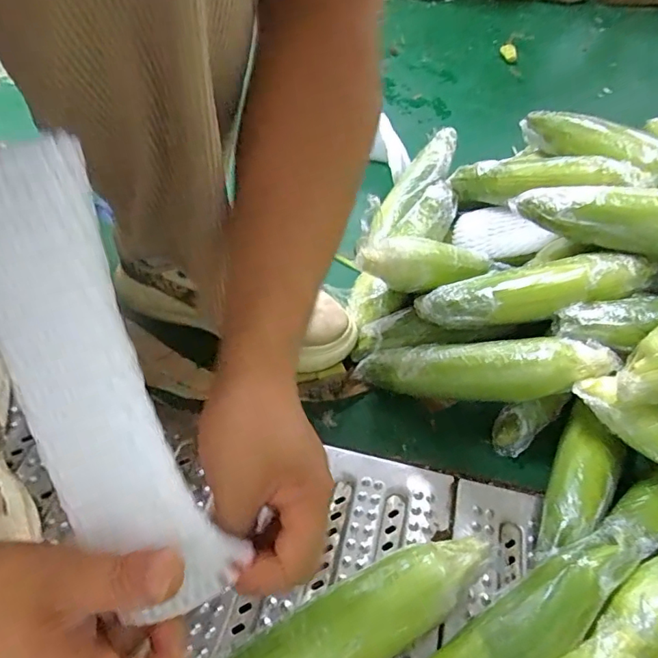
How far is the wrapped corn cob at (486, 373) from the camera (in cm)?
46.8
